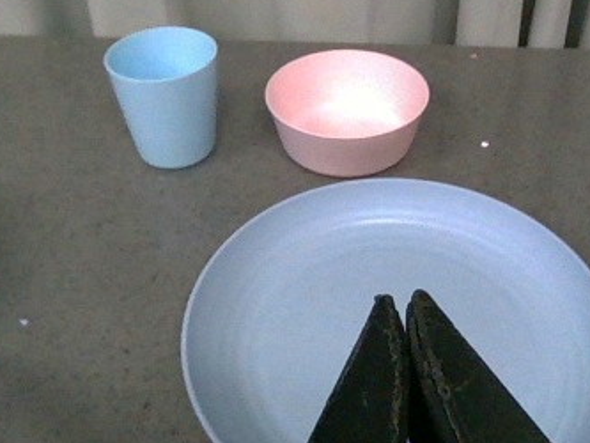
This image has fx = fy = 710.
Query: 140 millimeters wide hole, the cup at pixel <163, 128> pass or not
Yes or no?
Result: yes
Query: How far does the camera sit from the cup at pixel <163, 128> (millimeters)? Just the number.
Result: 495
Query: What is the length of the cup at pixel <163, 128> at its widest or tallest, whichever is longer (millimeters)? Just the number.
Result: 103
